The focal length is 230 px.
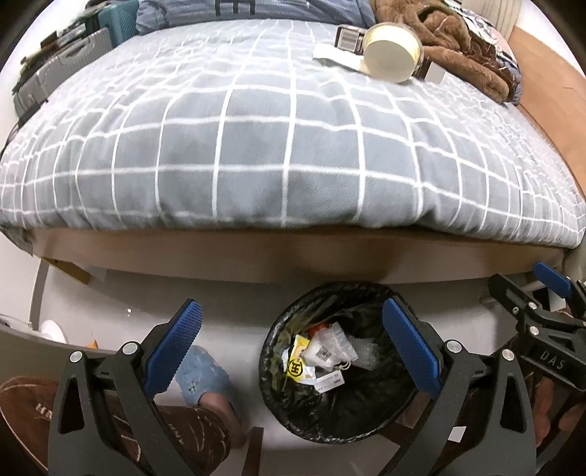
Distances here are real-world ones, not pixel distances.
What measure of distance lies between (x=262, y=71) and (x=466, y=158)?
20.5cm

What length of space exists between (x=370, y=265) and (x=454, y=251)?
124 millimetres

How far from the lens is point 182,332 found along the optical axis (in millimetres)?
87

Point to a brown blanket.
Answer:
[465, 51]

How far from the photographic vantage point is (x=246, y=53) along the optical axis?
20.7cm

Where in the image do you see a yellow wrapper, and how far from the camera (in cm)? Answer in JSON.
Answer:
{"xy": [299, 366], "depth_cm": 45.2}

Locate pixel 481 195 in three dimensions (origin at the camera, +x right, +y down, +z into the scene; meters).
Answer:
(0.179, -0.042, 0.151)

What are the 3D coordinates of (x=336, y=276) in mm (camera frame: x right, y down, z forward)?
(69, 54, 331)

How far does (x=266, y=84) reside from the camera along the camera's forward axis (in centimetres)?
15.1

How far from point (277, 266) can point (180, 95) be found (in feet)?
0.75

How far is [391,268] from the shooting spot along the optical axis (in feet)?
0.99

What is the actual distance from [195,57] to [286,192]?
0.25 metres

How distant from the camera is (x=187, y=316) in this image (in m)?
0.09

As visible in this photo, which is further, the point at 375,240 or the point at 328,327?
the point at 328,327

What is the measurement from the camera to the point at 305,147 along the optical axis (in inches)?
5.44

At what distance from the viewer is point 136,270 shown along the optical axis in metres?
0.33

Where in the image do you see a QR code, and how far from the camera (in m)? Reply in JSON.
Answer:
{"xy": [323, 354], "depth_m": 0.446}

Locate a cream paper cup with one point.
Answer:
[394, 55]

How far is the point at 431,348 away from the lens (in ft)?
0.21

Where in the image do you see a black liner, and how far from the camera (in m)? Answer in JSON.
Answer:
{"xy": [278, 395], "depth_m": 0.295}

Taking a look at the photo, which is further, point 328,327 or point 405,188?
point 328,327

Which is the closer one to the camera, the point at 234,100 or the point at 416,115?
the point at 234,100

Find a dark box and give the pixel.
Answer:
(348, 37)
